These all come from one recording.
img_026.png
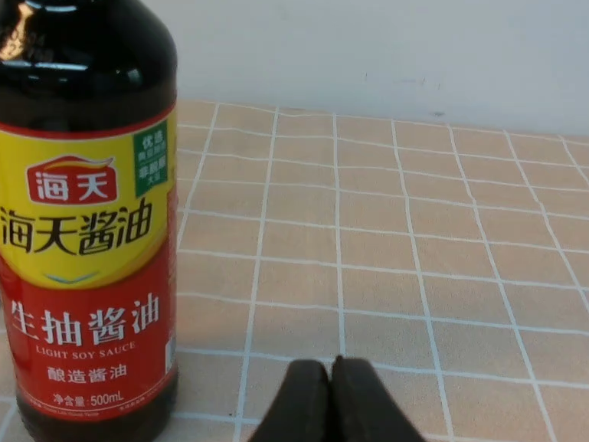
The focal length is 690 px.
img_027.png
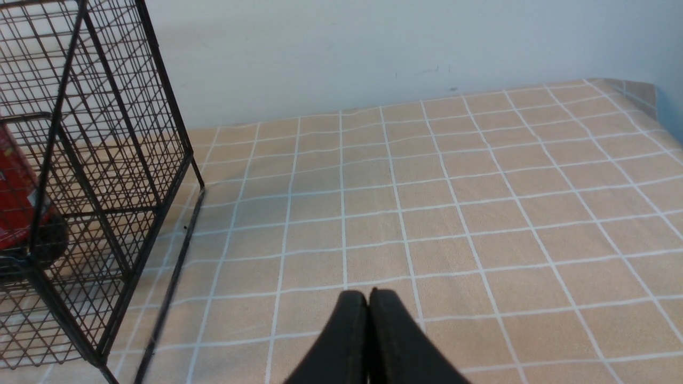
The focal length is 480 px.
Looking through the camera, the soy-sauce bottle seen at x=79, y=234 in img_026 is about 21.7cm away.
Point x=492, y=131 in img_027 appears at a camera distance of 50.9cm.
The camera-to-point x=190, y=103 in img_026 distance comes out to 59.3cm.
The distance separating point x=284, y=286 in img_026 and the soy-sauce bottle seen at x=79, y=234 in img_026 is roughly 19.9cm.
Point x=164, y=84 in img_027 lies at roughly 43.3cm from the camera.
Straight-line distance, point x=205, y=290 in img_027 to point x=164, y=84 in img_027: 19.0cm.
